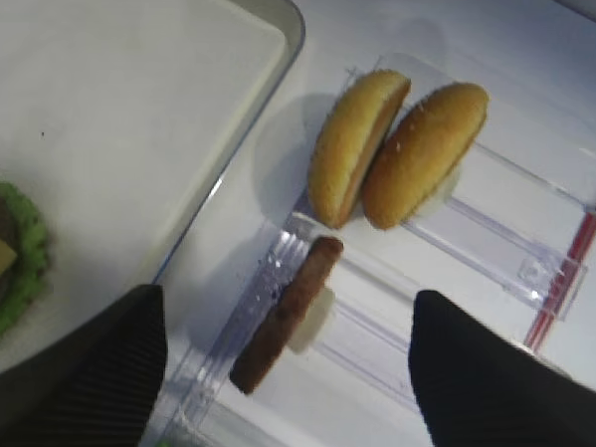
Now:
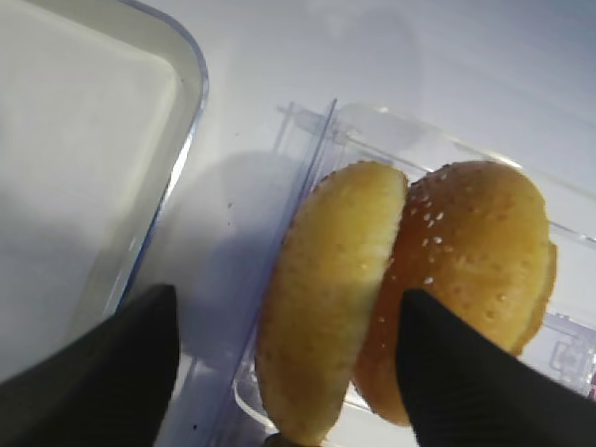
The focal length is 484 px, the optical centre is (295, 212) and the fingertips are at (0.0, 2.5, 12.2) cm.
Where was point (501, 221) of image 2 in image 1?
[457, 97]
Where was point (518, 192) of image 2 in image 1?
[472, 88]
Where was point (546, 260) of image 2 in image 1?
[478, 119]
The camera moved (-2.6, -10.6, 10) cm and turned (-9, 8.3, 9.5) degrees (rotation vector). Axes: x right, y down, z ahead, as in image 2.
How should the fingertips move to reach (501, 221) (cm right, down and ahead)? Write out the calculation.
In image 1: (457, 97)
Lens distortion: small
Without the rotation = (457, 97) rotated by (9, -8.3, -9.5) degrees = (361, -2)
Parallax in y = -2 - 221 = -223 px
Pixels from centre = -2 - 212 = -214 px
Depth = (focal length · move down - pixels from centre · move ahead) / parallax = (484 · (-10.6) - (-214) · 10) / (-223) = (-5130.4 - (-2140)) / (-223) = -2990.4 / (-223) = 13.4 cm
Right of the camera = (x - centre x) · depth / focal length = (501 - 295) · 13.4 / 484 = 5.7 cm
Down from the camera = (y - centre y) · depth / focal length = (221 - 212) · 13.4 / 484 = 0.2 cm
Offset = (right, down, depth) - fingertips = (5.7, 0.2, 13.4) - (0.0, 2.5, 12.2) = (5.7, -2.3, 1.2) cm
If I closed now, would that point be between the fingertips? no
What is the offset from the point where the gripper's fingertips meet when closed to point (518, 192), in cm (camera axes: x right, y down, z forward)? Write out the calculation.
In image 1: (472, 88)
Lens distortion: small
Without the rotation = (472, 88) rotated by (9, -8.3, -9.5) degrees = (375, -13)
Parallax in y = -13 - 192 = -205 px
Pixels from centre = -13 - 212 = -225 px
Depth = (focal length · move down - pixels from centre · move ahead) / parallax = (484 · (-10.6) - (-225) · 10) / (-205) = (-5130.4 - (-2250)) / (-205) = -2880.4 / (-205) = 14.1 cm
Right of the camera = (x - centre x) · depth / focal length = (518 - 295) · 14.1 / 484 = 6.5 cm
Down from the camera = (y - centre y) · depth / focal length = (192 - 212) · 14.1 / 484 = -0.6 cm
Offset = (right, down, depth) - fingertips = (6.5, -0.6, 14.1) - (0.0, 2.5, 12.2) = (6.5, -3.1, 1.9) cm
If I closed now, would that point be between the fingertips? no
